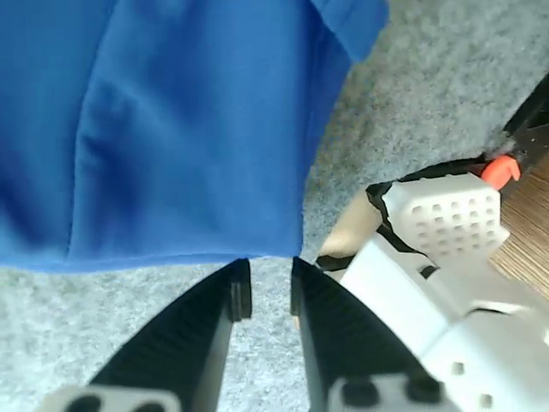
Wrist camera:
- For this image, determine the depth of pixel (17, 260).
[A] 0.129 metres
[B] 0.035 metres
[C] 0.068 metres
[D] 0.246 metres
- A
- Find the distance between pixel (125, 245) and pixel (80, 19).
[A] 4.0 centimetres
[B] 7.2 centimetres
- B
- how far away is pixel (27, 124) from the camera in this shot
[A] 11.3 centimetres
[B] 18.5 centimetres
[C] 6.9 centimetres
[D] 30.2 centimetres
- A
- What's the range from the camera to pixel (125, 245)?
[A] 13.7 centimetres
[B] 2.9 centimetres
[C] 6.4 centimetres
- A
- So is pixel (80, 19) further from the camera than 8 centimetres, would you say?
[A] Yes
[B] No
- A
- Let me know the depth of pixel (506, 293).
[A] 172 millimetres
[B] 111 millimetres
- A
